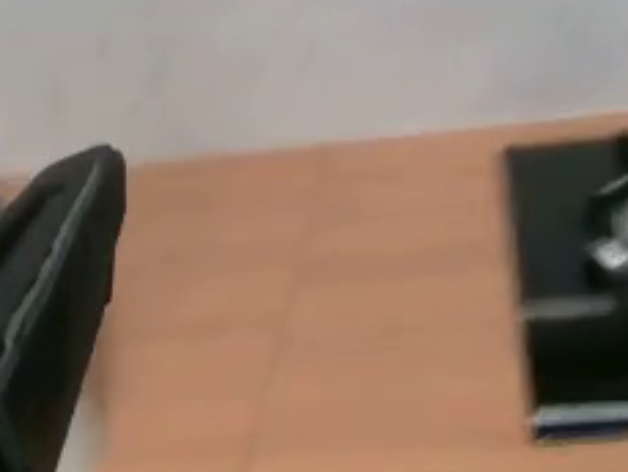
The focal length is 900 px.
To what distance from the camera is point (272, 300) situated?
77.6cm

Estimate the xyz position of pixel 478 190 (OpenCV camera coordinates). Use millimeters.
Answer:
(164, -45, 876)

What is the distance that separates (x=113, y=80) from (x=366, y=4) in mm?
301

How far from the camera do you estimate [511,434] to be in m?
0.589

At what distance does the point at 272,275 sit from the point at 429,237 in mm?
146

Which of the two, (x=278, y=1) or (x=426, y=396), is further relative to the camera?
(x=278, y=1)

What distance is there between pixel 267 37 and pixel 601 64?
37.1 cm

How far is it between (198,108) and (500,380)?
21.27 inches

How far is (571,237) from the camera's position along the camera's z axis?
770mm

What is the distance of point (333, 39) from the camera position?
97.3 centimetres

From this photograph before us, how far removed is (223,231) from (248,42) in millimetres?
229

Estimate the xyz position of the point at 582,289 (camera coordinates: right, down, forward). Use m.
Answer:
(0.216, 0.043, 0.703)

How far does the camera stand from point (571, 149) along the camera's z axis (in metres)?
0.907

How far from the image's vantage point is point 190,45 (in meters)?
0.993

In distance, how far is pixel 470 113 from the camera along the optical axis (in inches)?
39.72

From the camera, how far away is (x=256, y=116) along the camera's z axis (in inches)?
40.73

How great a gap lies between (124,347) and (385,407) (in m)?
0.237

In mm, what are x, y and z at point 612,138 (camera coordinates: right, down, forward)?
(313, -102, 908)

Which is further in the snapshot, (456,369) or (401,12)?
(401,12)

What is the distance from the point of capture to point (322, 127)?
3.392ft
